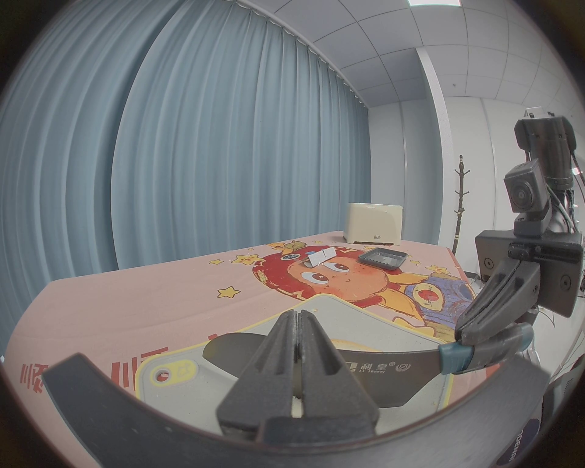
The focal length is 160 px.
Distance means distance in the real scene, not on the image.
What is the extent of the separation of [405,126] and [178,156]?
3322 mm

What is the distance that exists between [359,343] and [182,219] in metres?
0.969

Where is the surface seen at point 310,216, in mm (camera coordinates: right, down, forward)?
(184, -171, 1564)

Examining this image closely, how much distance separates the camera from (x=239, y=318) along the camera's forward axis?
0.592ft

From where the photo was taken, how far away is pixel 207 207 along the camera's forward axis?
877mm

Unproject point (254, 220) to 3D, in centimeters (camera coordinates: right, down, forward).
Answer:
(-26.7, -8.9, 110.0)

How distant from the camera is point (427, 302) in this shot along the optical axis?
19.4 centimetres

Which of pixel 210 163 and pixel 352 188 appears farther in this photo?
pixel 352 188

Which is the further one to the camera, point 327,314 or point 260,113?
point 260,113

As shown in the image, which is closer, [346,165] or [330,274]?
[330,274]

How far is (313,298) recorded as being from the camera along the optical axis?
0.740ft

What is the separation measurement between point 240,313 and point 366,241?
54.1 cm

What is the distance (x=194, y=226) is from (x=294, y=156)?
3.221 feet

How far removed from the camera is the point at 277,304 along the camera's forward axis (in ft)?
0.710

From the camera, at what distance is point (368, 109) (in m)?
2.450

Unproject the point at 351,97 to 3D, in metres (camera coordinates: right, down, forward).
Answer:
(0.973, -2.222, 1.991)

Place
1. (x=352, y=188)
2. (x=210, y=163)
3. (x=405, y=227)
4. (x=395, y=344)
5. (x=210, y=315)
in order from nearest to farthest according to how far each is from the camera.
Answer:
(x=395, y=344), (x=210, y=315), (x=210, y=163), (x=352, y=188), (x=405, y=227)

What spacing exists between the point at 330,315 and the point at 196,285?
0.231 m

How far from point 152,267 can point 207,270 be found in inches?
6.10

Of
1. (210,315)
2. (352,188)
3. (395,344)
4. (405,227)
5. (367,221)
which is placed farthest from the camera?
(405,227)

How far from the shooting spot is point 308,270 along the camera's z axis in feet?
1.131

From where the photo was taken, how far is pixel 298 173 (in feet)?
4.488

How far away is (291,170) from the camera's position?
1309 mm
